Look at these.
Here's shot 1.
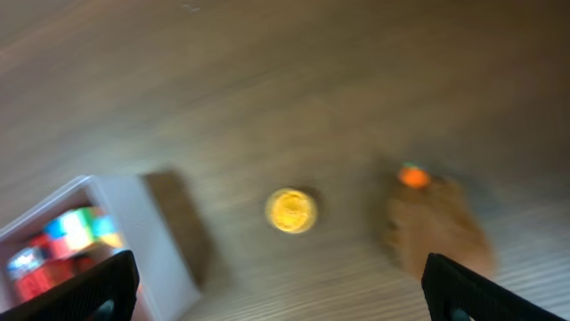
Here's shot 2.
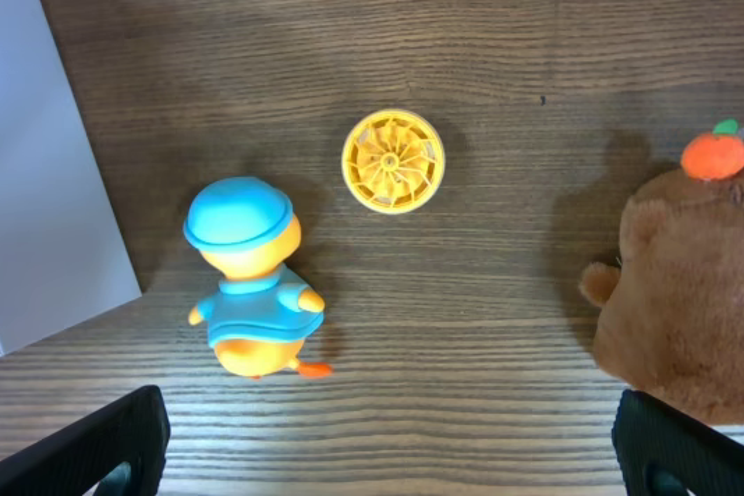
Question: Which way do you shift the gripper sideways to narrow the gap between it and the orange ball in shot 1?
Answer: Right.

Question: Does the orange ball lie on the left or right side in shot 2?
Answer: Right.

